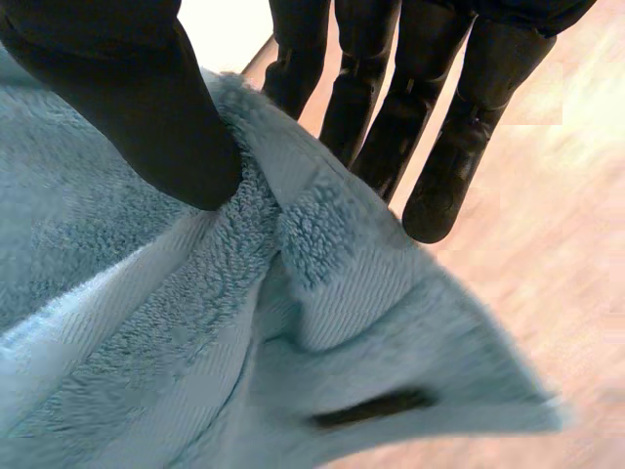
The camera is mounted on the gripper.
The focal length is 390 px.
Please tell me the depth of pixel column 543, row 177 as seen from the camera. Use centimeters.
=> 58.7 centimeters
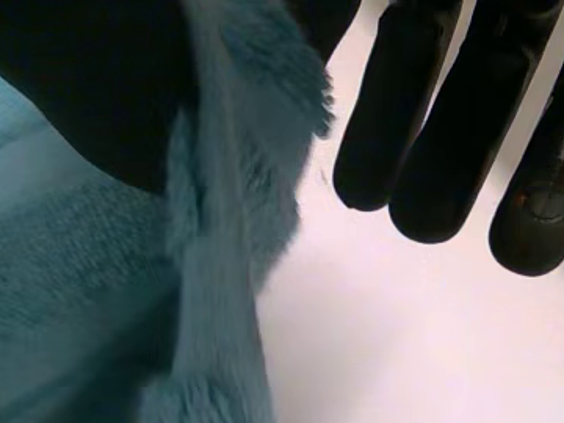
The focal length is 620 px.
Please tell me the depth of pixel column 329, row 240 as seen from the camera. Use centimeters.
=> 38.7 centimeters
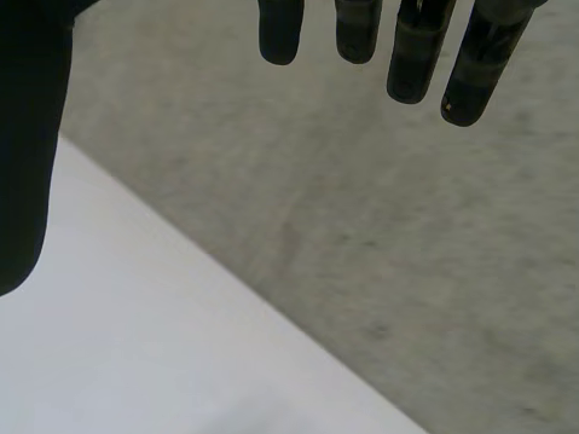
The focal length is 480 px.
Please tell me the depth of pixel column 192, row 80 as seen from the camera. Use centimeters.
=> 78.6 centimeters
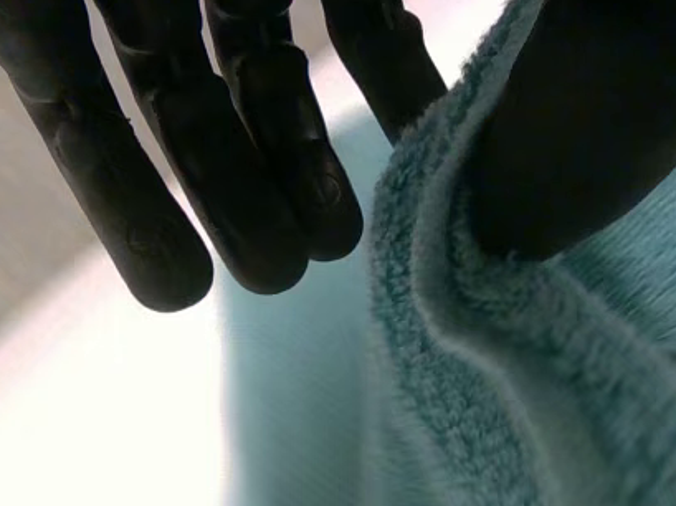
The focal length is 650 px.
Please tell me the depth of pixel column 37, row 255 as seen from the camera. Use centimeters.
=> 60.2 centimeters
